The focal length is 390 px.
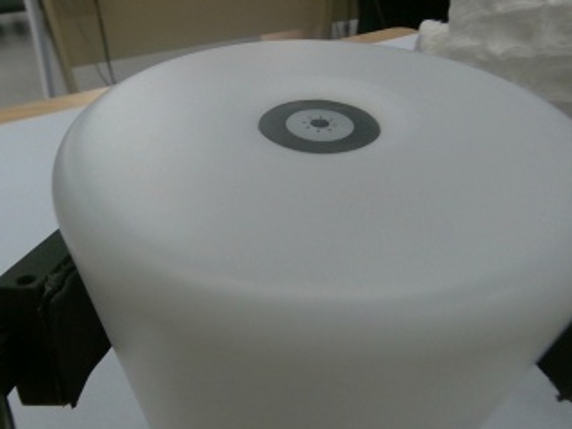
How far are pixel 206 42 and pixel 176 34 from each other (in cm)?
13.6

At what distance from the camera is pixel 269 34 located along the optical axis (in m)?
1.703

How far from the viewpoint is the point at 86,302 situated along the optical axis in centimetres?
7.3

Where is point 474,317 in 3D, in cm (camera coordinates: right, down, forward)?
(2.2, 1.2, 4.8)

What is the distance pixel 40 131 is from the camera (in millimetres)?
305

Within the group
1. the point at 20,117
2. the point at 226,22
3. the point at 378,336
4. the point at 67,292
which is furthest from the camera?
the point at 226,22

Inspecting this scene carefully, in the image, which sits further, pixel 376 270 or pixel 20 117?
pixel 20 117

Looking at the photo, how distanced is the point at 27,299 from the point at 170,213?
0.034m

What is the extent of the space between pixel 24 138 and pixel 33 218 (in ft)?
0.369

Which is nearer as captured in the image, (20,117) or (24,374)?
(24,374)

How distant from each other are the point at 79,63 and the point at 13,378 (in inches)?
61.96

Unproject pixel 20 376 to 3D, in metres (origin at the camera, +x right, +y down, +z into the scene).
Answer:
(-0.049, 0.030, 0.068)

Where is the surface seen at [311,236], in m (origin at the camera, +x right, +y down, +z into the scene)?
(0.003, 0.003, 0.051)

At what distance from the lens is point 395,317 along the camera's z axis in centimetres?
4.7

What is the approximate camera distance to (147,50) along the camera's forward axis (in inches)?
56.83

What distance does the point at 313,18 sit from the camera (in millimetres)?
1770

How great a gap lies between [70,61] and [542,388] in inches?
62.48

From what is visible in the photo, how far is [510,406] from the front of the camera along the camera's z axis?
0.504ft

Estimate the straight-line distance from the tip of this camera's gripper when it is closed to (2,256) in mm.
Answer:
182

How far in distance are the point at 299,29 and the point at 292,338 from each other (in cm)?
192.2

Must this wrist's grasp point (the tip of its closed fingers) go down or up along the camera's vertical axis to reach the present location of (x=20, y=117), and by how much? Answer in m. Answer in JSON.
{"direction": "up", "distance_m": 0.093}

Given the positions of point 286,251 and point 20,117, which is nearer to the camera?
point 286,251

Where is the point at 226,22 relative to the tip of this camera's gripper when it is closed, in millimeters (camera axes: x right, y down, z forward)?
(-246, -782, 1444)

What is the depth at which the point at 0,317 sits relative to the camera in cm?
6.4

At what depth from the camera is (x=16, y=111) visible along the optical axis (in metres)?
0.352

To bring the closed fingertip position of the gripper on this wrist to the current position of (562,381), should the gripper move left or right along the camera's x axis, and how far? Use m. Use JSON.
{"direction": "right", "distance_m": 0.051}

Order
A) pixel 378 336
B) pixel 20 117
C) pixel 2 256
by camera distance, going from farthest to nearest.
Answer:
pixel 20 117 > pixel 2 256 > pixel 378 336
